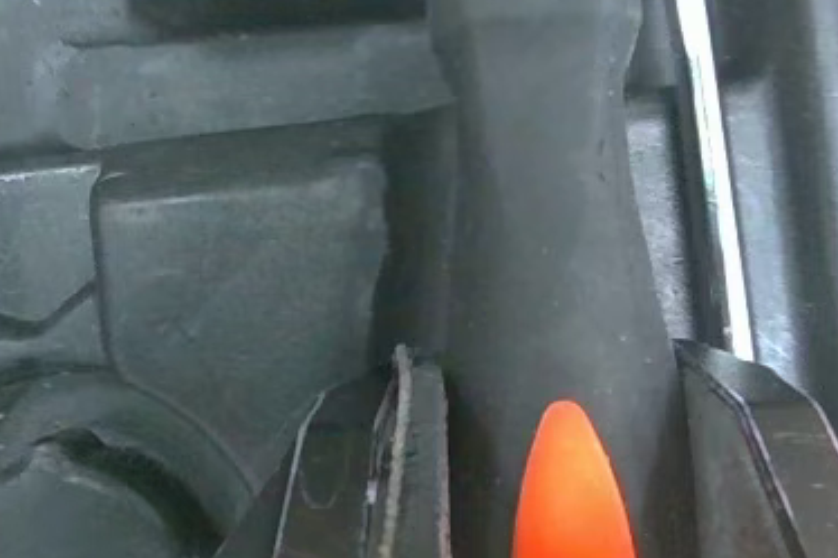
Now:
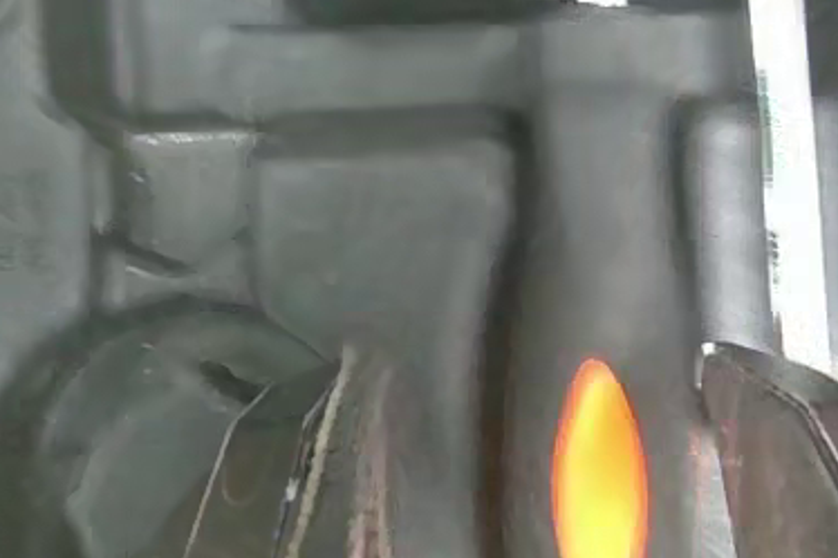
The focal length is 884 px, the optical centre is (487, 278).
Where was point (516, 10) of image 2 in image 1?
[394, 5]
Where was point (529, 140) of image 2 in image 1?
[414, 151]
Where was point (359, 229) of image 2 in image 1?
[226, 270]
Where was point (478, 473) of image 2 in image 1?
hidden
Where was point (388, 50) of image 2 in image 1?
[250, 59]
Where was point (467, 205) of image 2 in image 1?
[348, 233]
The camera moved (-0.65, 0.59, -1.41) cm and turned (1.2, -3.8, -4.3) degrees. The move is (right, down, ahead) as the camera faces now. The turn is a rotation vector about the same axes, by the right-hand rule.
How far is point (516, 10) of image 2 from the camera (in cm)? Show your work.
Same point in image 1: (394, 5)
Lens distortion: small
With the camera's turn undone = (394, 5) rotated by (-1.2, 3.8, 4.3) degrees = (473, 22)
Shift in x = 473 - 516 = -43 px
Pixels from centre = 473 - 487 = -14 px
Depth = (focal length * move right - pixels from centre * move ahead) / shift = (884 * (-0.65) - (-14) * (-1.41)) / (-43) = (-574.6 - 19.74) / (-43) = -594.34 / (-43) = 13.8 cm
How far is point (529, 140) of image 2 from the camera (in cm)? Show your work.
Same point in image 1: (414, 151)
Lens distortion: small
With the camera's turn undone = (414, 151) rotated by (-1.2, 3.8, 4.3) degrees = (482, 167)
Shift in x = 482 - 529 = -47 px
Pixels from centre = 482 - 487 = -5 px
Depth = (focal length * move right - pixels from centre * move ahead) / shift = (884 * (-0.65) - (-5) * (-1.41)) / (-47) = (-574.6 - 7.05) / (-47) = -581.65 / (-47) = 12.4 cm
